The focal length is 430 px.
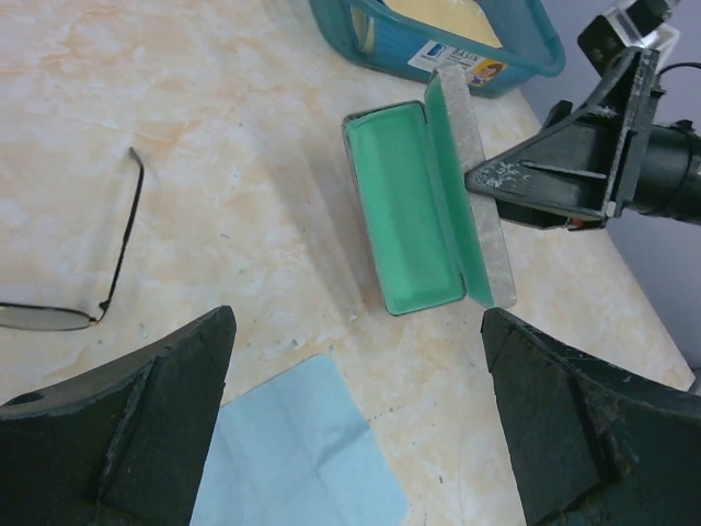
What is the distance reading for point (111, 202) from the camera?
0.29 metres

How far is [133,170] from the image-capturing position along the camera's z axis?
31.1 centimetres

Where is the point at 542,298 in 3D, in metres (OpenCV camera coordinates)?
(0.209, 0.039, 0.478)

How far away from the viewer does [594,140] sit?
25.4cm

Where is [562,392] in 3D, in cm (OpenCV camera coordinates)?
(4.4, 2.8, 9.1)

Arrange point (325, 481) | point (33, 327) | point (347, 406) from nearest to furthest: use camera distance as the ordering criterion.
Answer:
1. point (33, 327)
2. point (325, 481)
3. point (347, 406)

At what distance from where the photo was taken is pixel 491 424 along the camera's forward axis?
377 mm

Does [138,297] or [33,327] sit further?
[138,297]

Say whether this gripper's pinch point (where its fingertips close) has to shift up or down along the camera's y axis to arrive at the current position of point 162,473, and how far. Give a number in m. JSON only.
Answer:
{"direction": "down", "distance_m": 0.029}

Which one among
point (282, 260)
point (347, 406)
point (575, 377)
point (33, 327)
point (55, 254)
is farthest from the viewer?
point (282, 260)

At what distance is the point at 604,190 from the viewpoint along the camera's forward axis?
24.7 centimetres

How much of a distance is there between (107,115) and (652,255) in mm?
677

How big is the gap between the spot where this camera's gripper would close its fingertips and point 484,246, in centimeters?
14.8

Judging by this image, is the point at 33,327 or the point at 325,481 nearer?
the point at 33,327

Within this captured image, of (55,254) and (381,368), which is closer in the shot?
(55,254)

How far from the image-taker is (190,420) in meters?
0.11

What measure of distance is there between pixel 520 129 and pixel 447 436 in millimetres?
444

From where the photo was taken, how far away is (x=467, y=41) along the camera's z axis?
452 mm

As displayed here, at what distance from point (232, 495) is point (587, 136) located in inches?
12.10

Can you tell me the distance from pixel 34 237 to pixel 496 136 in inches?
20.17

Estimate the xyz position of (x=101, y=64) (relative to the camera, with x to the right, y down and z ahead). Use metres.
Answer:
(-0.200, -0.156, 0.331)

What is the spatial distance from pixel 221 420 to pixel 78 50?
0.30 m

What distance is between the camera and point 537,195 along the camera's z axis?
10.13 inches

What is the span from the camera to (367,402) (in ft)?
1.08

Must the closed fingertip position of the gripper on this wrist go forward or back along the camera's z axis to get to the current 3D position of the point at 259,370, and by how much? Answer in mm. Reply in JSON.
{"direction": "forward", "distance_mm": 149}

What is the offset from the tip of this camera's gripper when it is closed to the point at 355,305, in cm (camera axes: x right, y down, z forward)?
(-0.1, 1.5, 20.8)

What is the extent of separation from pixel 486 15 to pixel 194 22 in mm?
455
